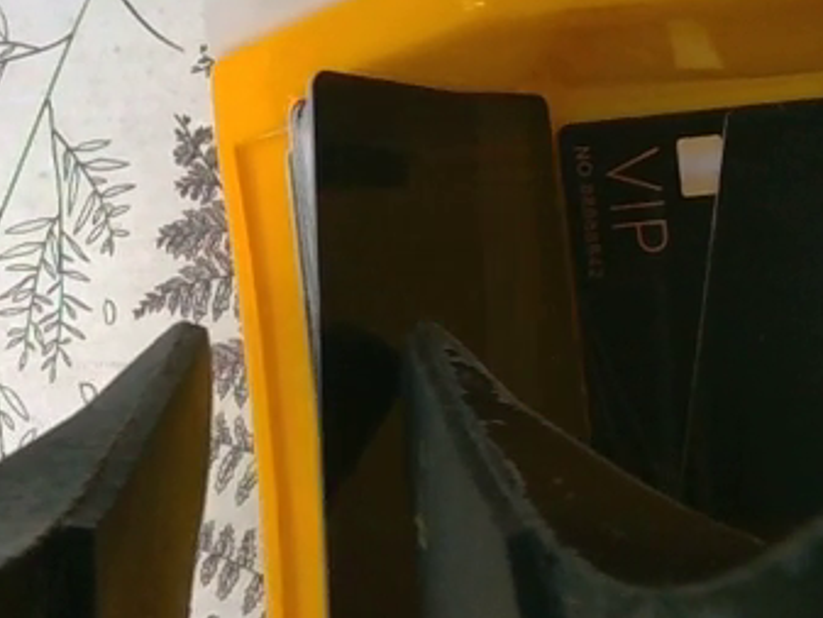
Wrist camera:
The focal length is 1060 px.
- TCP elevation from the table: 0.060 m
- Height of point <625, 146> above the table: 0.018 m
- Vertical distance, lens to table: 0.209 m
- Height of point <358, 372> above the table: 0.059 m
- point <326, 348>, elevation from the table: 0.062 m
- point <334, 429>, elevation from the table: 0.060 m
